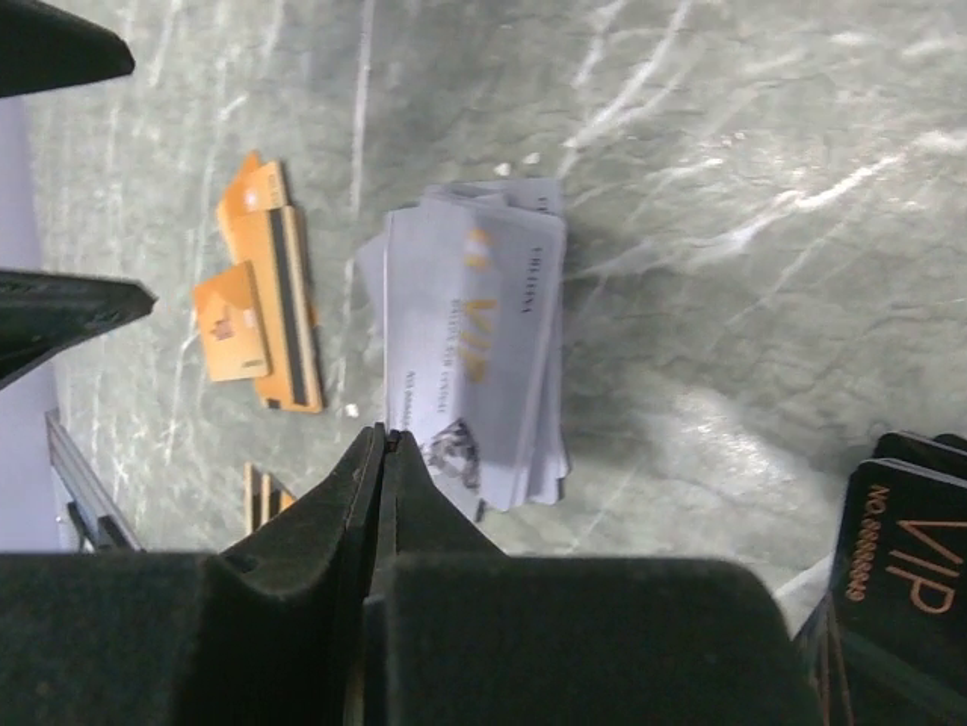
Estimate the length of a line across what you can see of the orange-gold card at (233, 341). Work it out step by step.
Real size ≈ 5.3 cm
Edge pixels: (221, 275), (240, 379)
Size in the image = √((240 - 221)² + (379 - 275)²) = 106 px
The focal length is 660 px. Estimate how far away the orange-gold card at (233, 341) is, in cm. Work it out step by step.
Distance = focal length × real size / size in the image = 660 × 5.3 / 106 = 33.0 cm
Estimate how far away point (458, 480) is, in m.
0.222
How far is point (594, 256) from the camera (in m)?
0.171
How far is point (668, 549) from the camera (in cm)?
16.9
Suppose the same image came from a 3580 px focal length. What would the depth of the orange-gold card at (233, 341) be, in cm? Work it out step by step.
Distance = focal length × real size / size in the image = 3580 × 5.3 / 106 = 179.0 cm
